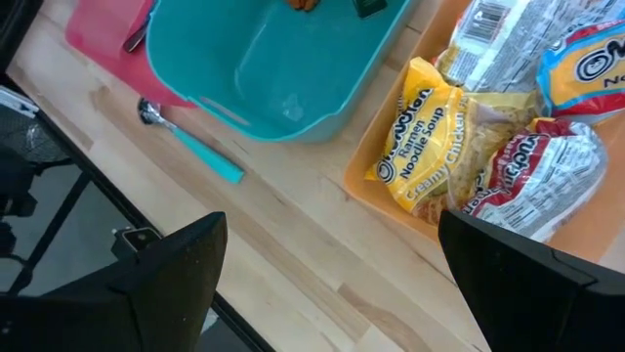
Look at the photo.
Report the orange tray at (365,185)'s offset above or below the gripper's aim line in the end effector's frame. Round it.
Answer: Down: 6 cm
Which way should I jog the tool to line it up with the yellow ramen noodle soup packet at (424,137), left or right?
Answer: Right
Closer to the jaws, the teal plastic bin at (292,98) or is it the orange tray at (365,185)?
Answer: The orange tray
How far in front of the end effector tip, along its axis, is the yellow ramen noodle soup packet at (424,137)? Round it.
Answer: 17 cm
